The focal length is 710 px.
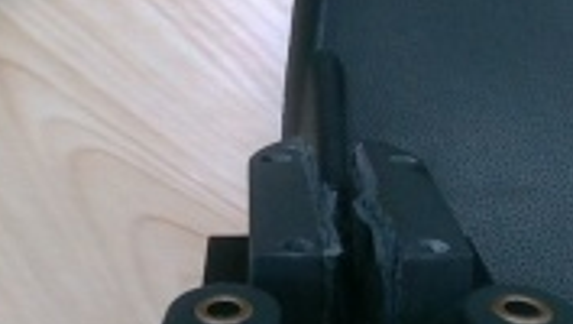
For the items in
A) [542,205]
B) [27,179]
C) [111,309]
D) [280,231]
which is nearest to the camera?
[280,231]

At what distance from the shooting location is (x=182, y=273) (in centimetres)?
17.5

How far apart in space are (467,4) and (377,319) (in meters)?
0.088

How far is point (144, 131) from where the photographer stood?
193mm

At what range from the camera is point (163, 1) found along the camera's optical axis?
0.208 m

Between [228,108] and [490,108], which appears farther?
[228,108]

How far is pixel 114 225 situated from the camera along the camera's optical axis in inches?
7.29

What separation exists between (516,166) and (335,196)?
0.051m

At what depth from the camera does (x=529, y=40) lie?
0.141 m

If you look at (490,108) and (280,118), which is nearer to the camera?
(490,108)

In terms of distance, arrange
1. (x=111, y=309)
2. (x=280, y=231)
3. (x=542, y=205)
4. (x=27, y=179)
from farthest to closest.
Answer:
(x=27, y=179) → (x=111, y=309) → (x=542, y=205) → (x=280, y=231)

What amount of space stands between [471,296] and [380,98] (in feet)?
0.224

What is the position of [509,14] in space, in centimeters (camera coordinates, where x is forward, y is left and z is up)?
(14.4, -4.5, 3.0)

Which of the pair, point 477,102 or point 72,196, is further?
point 72,196

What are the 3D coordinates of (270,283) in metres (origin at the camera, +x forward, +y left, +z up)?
(0.077, 0.002, -0.013)

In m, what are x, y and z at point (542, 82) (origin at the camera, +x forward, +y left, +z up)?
(0.136, -0.049, 0.015)

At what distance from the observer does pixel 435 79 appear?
138 mm

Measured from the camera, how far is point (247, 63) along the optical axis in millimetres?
193

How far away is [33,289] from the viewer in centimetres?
18.4

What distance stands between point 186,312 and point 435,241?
0.090 ft

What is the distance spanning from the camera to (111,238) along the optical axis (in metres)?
0.184

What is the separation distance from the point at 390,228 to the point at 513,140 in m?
0.061
